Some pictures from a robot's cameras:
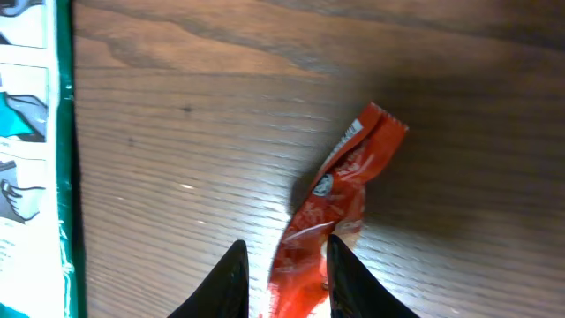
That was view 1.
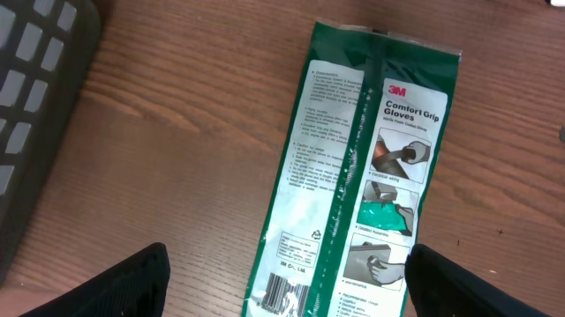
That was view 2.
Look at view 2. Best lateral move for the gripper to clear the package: left.
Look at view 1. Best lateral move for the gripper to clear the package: right.
